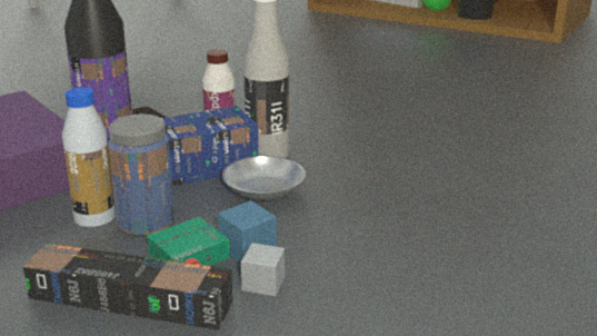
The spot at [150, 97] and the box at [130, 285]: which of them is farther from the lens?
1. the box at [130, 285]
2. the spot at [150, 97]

2.

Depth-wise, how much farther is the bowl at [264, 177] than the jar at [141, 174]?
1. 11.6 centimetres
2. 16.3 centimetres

2.

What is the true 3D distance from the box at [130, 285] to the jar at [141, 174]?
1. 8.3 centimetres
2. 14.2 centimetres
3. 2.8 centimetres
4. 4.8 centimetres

2.

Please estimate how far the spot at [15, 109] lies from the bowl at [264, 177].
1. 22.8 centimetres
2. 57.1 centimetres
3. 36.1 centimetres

3.

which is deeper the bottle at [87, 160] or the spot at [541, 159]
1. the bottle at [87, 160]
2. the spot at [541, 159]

2.

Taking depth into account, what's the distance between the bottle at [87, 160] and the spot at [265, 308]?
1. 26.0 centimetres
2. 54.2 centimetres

1.

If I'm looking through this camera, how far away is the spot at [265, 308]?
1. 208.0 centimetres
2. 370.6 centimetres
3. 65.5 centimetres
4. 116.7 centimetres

3.

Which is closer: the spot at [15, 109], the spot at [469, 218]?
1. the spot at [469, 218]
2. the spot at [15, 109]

1.

